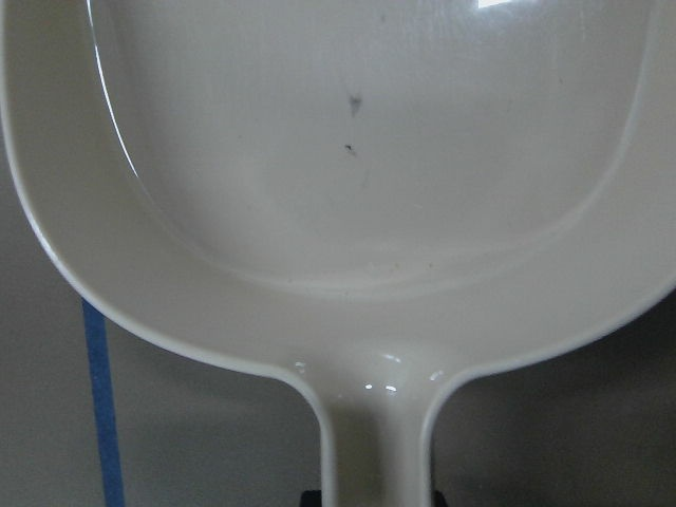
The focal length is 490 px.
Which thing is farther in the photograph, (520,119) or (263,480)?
(263,480)

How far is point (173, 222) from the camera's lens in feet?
0.646

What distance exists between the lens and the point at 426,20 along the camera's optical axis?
0.179 meters

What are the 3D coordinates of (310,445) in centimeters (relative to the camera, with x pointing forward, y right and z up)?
(21.7, -1.3, -8.3)

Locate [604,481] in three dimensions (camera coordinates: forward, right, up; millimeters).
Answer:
(200, 109, -92)

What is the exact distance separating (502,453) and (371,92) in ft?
0.512

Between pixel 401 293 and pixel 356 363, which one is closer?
pixel 356 363

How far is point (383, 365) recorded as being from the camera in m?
0.149

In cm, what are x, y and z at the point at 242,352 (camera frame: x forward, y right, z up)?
(14.8, -2.9, -2.9)

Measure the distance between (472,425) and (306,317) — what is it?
9.1 centimetres

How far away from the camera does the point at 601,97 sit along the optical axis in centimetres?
17.5

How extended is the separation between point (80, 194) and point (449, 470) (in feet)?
0.602

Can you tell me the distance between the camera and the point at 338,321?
0.553 ft

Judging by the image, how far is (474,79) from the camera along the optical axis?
180 millimetres

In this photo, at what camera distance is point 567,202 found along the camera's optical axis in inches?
7.06

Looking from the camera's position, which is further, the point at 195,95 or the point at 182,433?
the point at 182,433

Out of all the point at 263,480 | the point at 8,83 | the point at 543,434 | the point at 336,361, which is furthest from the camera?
the point at 263,480

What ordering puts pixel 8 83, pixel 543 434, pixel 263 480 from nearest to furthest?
pixel 8 83
pixel 543 434
pixel 263 480

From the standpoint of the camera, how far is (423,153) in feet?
0.607

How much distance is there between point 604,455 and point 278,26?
214 mm

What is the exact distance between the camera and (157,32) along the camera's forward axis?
0.633 ft

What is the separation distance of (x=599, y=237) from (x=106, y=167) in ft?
0.598

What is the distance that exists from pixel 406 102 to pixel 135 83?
0.354 ft
